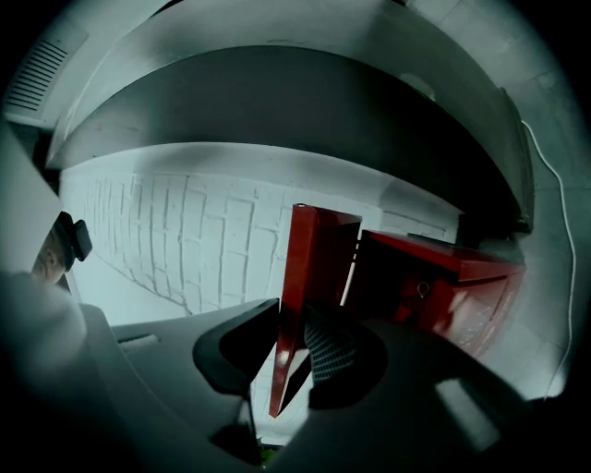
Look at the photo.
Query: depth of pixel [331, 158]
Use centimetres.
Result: About 27.3 centimetres.
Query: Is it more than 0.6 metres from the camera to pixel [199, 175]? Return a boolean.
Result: False
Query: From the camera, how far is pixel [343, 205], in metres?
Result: About 0.301 metres.
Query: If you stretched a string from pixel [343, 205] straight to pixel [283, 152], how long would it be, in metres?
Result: About 0.172 metres.
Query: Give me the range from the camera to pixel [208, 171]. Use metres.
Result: About 0.280 metres.
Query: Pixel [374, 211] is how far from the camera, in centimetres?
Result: About 30.1 centimetres.
